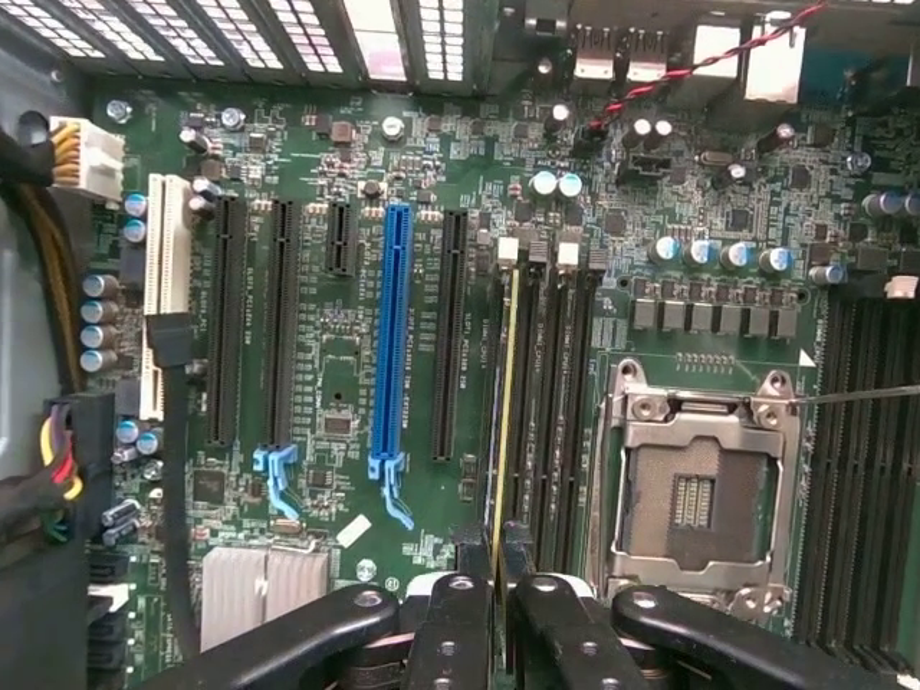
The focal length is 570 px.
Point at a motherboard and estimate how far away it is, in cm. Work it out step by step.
Position in the image: (477, 312)
Opposite edges: (90, 381), (793, 401)
Size in the image = sqrt((793 - 90)^2 + (401 - 381)^2) = 703 px
Real size ≈ 26.3 cm
Distance from the camera = focal length * real size / size in the image = 570 * 26.3 / 703 = 21.3 cm
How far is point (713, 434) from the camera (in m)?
0.205
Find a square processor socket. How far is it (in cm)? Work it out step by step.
Position in the image: (710, 459)
Opposite edges: (620, 485), (794, 497)
Size in the image = sqrt((794 - 620)^2 + (497 - 485)^2) = 174 px
Real size ≈ 6.6 cm
Distance from the camera = focal length * real size / size in the image = 570 * 6.6 / 174 = 21.6 cm
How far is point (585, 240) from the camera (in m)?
0.207
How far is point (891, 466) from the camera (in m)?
0.212
